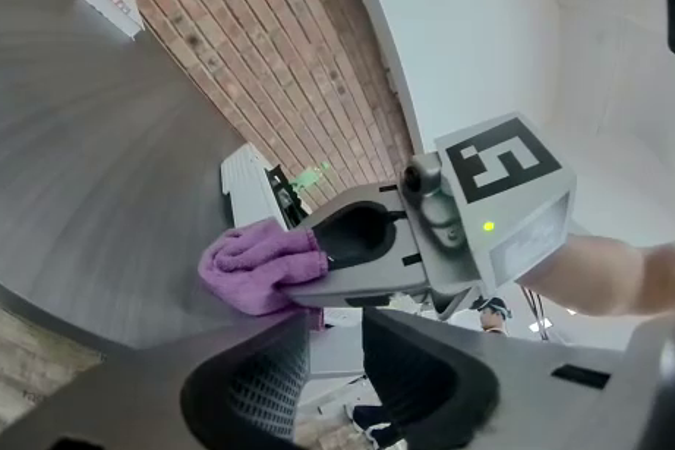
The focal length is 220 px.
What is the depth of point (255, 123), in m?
0.803
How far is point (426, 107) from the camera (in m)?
0.925
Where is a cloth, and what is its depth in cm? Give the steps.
Pixel: (255, 270)
Opposite edges: (222, 300), (305, 227)
Apparent span = √((305 − 222)² + (300 − 227)²) = 111 px
Real span ≈ 7.2 cm
Depth = focal length × real span / apparent span = 220 × 7.2 / 111 = 14.3 cm
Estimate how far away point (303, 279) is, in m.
0.135
